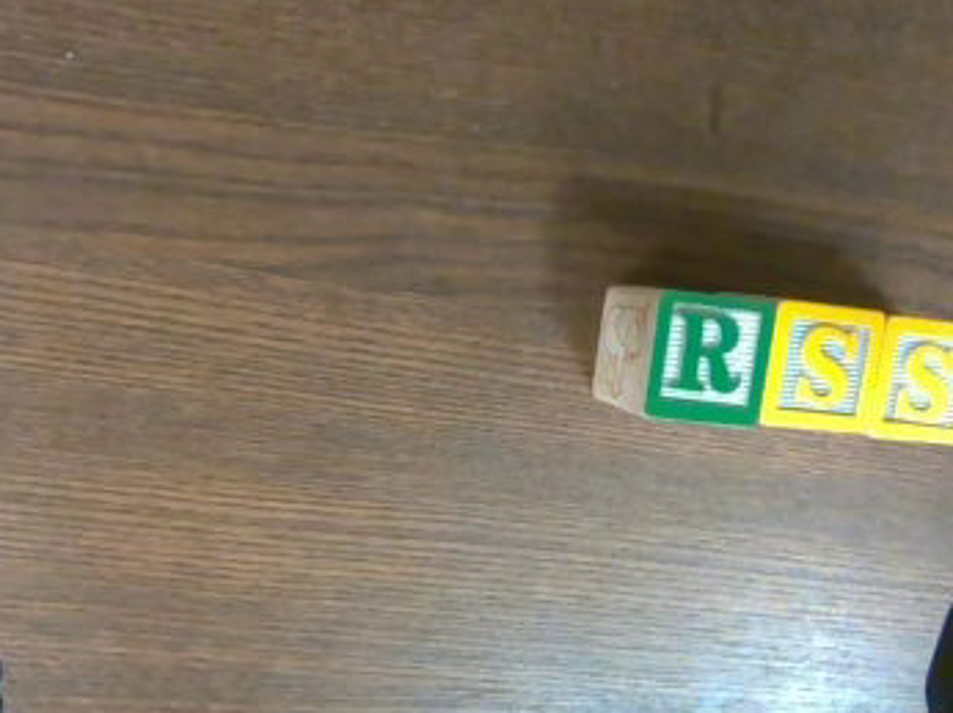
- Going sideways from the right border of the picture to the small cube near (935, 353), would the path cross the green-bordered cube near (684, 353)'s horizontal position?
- no
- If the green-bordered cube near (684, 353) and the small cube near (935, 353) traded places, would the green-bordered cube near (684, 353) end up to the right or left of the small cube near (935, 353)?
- right
